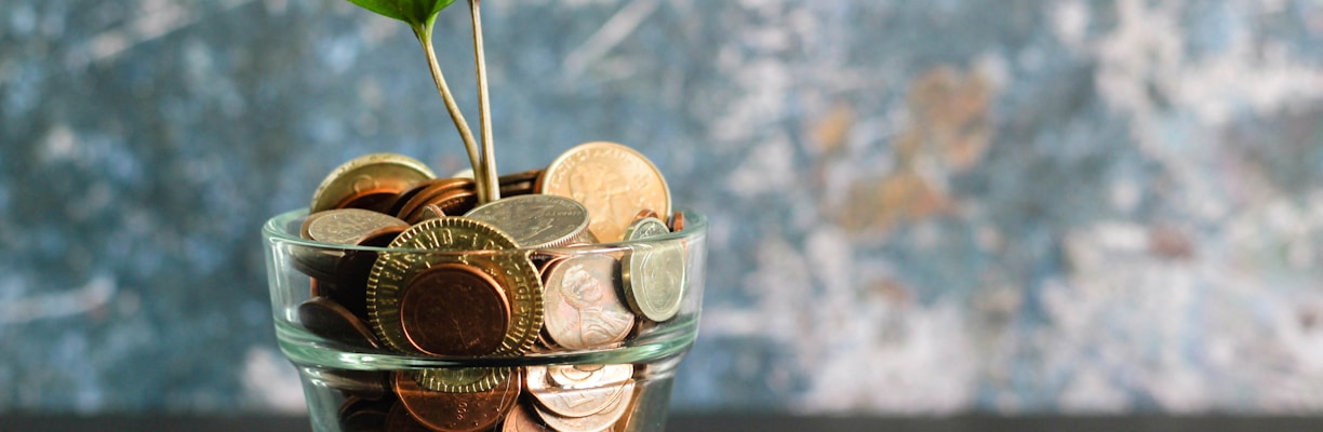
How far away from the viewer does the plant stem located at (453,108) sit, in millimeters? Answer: Roughly 244mm.
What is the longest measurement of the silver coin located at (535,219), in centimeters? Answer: 1.7cm end to end.
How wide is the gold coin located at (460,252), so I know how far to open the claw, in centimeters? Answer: Probably around 2.3cm.
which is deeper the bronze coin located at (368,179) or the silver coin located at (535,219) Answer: It would be the bronze coin.
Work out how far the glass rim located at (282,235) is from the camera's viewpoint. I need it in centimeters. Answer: 22.9cm, roughly.
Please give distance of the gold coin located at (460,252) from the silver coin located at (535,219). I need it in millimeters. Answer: Roughly 16mm.
